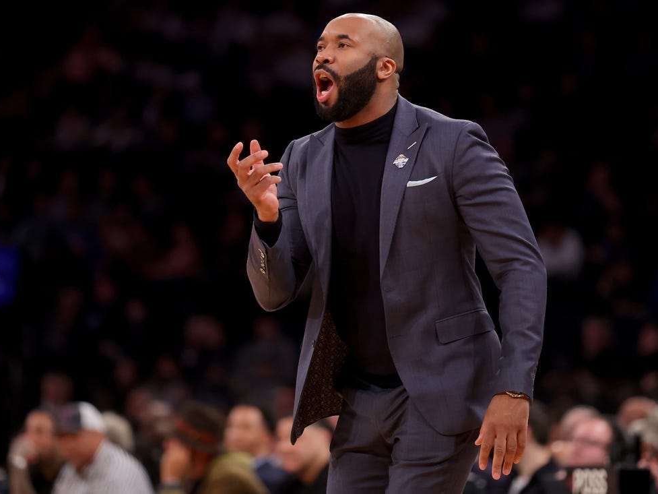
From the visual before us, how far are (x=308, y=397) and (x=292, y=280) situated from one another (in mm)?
343

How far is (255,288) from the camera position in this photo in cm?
663

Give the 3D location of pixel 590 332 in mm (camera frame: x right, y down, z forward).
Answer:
(2170, 708, 19130)

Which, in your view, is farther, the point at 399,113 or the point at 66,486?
the point at 66,486

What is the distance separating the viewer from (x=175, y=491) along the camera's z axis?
13333mm

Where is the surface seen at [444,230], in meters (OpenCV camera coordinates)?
(0.32, -0.05, 6.40)

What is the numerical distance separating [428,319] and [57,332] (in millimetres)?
16329

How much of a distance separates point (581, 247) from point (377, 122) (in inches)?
595

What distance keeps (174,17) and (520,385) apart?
72.1 ft

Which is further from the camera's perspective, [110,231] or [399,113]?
[110,231]

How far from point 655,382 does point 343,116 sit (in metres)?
11.6

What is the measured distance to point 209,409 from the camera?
13.3 meters

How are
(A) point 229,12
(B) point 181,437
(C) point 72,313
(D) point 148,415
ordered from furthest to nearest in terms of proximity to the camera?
(A) point 229,12 → (C) point 72,313 → (D) point 148,415 → (B) point 181,437

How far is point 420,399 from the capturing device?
6218 millimetres

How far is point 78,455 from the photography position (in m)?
14.6

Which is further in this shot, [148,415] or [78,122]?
[78,122]

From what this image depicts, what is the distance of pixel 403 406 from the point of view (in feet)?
20.8

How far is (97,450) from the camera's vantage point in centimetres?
1468

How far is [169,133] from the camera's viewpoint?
83.2 feet

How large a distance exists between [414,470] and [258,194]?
2.78ft

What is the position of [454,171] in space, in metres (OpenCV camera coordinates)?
(0.35, -0.21, 6.38)

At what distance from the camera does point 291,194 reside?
7.13 meters

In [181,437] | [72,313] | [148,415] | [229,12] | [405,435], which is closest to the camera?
[405,435]
